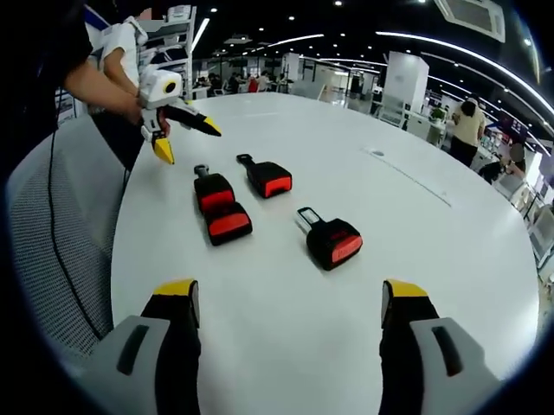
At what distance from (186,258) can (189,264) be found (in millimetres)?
11

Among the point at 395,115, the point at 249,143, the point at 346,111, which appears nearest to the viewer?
the point at 249,143

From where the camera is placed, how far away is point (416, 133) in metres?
3.273

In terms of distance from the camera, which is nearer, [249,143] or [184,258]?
[184,258]

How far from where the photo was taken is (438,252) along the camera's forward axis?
0.653 ft

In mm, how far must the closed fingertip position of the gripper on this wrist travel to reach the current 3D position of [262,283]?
52

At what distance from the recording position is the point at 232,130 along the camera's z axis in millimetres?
556

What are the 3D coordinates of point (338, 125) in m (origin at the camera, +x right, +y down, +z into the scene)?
(0.236, -0.344, 0.710)

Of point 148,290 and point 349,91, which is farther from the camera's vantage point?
point 349,91

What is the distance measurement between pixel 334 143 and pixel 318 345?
0.528 m

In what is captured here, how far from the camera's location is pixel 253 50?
4.901m

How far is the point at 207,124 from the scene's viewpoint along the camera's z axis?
30.0cm

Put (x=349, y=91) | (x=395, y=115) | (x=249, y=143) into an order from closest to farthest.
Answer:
(x=249, y=143) → (x=395, y=115) → (x=349, y=91)

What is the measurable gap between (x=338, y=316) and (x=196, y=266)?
152 millimetres

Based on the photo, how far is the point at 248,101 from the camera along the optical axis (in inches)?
41.92

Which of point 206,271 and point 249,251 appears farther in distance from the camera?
point 249,251

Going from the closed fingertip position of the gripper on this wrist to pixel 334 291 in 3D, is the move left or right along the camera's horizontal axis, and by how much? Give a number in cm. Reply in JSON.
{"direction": "right", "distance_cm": 4.6}

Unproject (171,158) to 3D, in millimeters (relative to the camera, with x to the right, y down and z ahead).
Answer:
(-179, -76, 248)

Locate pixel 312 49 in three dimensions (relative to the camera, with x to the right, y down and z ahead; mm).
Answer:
(1081, -5814, 4920)

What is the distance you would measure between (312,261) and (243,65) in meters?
7.358

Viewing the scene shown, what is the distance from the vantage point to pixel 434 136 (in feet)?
9.640

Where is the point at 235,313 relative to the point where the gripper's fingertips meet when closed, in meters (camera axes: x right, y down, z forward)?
(-0.048, 0.035, 0.015)

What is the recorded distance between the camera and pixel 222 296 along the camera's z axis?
15.2 cm

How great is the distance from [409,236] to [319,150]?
0.313 meters

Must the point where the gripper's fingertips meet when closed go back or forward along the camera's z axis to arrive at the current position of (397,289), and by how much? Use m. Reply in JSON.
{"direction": "back", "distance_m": 0.046}

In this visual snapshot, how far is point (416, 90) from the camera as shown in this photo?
3.111 metres

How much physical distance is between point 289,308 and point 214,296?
0.072 metres
